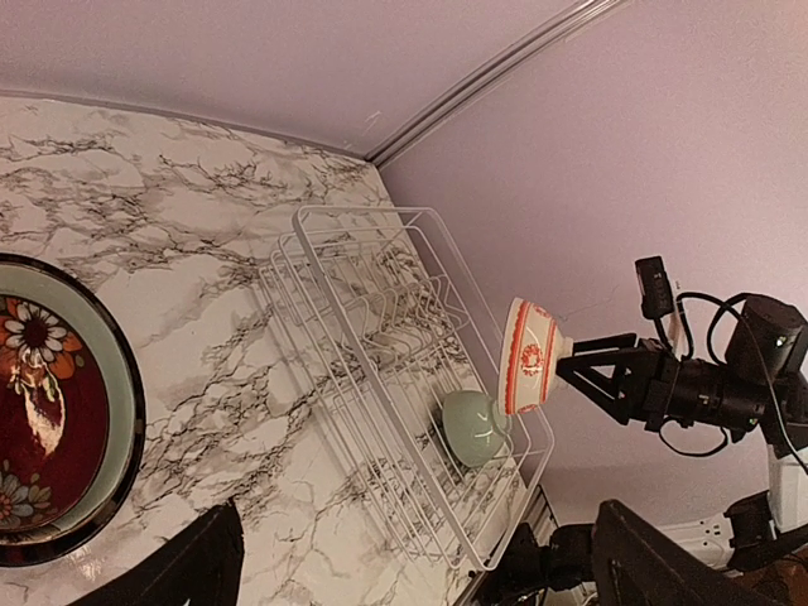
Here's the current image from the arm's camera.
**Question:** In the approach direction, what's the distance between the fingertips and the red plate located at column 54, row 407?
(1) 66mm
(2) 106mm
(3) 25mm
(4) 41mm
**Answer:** (2) 106mm

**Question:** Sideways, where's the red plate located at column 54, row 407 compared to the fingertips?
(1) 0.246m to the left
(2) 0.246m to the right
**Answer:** (1) 0.246m to the left

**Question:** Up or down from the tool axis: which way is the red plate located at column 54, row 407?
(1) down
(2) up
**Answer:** (1) down

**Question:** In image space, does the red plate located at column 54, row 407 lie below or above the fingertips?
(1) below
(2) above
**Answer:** (2) above

